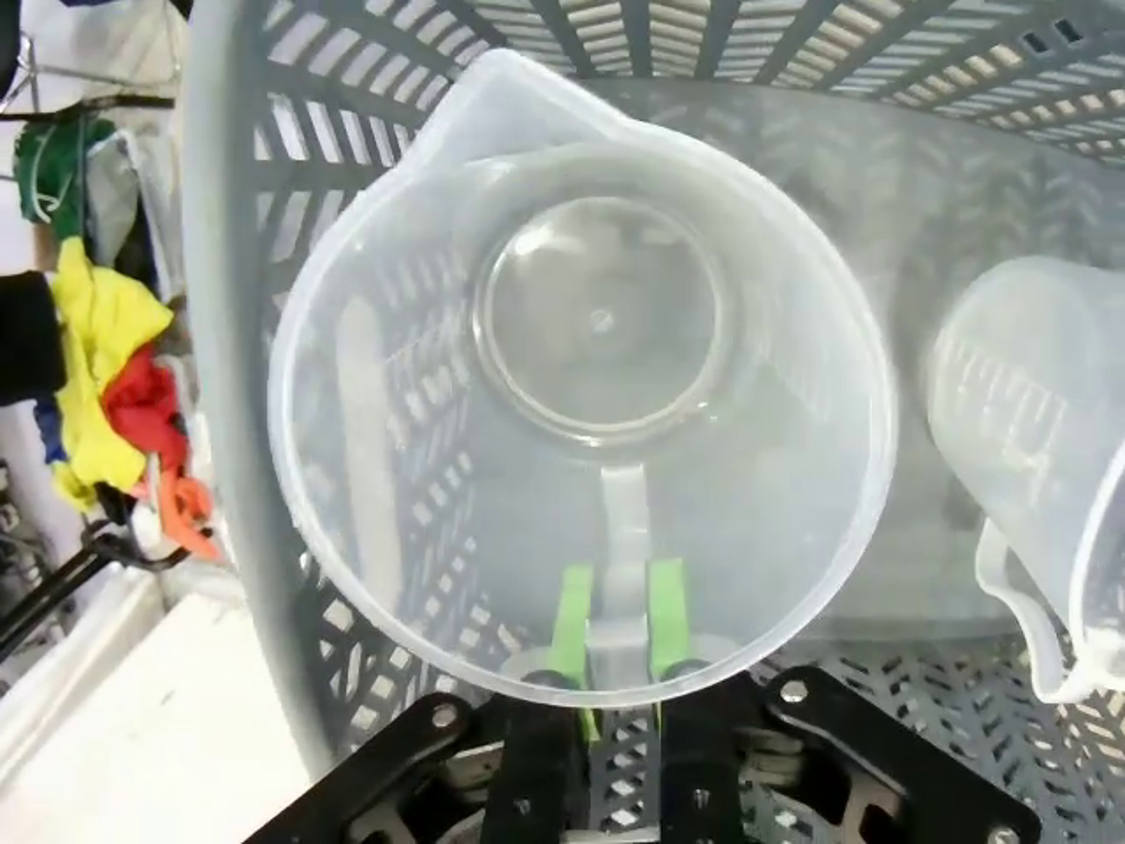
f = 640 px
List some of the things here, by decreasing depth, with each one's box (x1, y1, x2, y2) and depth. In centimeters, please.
- orange cloth: [158, 469, 220, 561]; 113.7 cm
- red cloth: [102, 345, 188, 471]; 104.9 cm
- yellow cloth: [53, 237, 172, 510]; 99.0 cm
- green cloth: [14, 114, 116, 243]; 90.2 cm
- gray plastic basket: [183, 0, 1125, 842]; 16.5 cm

